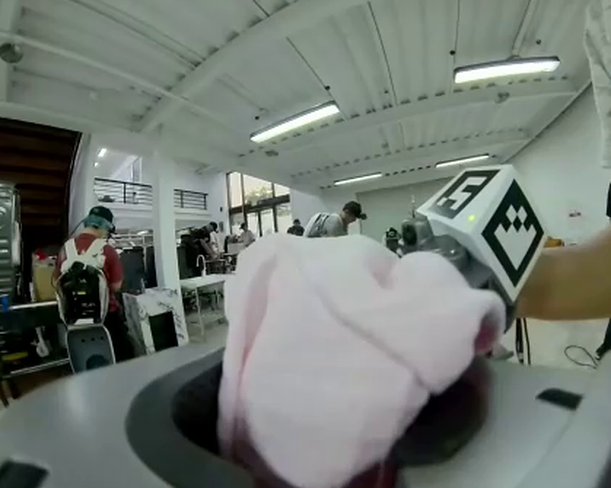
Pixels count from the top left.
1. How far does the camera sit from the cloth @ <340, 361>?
Roughly 0.08 m from the viewpoint.
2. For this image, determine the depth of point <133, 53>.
Maybe 1.17 m.
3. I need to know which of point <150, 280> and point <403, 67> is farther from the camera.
Probably point <150, 280>.
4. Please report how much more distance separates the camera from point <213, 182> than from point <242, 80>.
Just about 3.40 m.
